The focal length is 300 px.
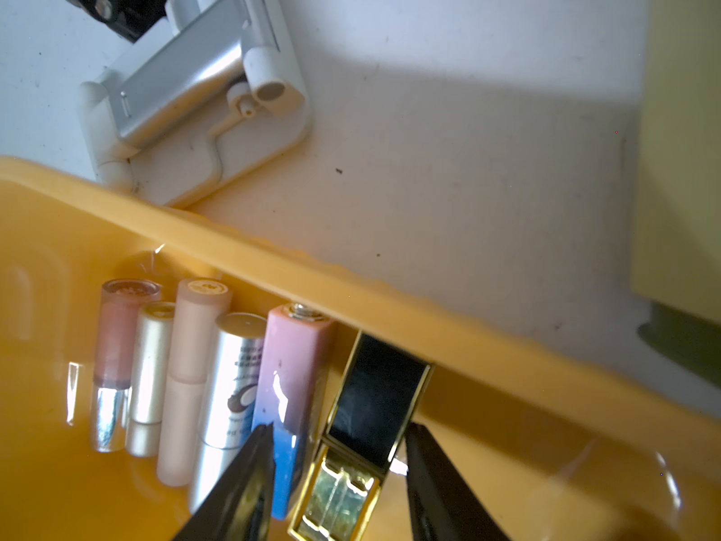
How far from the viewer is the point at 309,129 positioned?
110mm

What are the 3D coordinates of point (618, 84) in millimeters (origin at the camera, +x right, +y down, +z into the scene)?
(68, -46, 86)

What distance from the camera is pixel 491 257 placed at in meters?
0.100

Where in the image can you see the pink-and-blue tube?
(296, 370)

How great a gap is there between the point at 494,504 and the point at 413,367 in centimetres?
5.8

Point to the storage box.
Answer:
(188, 224)

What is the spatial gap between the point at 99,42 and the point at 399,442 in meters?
0.210

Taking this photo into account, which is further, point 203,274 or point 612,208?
point 203,274

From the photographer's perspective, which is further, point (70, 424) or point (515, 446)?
point (70, 424)

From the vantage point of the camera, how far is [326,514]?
10.0 cm

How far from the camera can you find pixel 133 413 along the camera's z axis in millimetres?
127

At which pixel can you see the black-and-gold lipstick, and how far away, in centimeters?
(371, 411), 9.5 centimeters

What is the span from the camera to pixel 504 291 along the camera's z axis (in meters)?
0.100

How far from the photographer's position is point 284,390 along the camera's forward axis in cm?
10.2

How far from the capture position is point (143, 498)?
129mm

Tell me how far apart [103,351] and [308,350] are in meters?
0.104

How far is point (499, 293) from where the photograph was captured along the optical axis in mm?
100

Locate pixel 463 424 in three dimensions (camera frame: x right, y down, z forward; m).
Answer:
(0.035, 0.049, 0.107)

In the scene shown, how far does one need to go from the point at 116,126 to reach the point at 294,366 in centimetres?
10.7
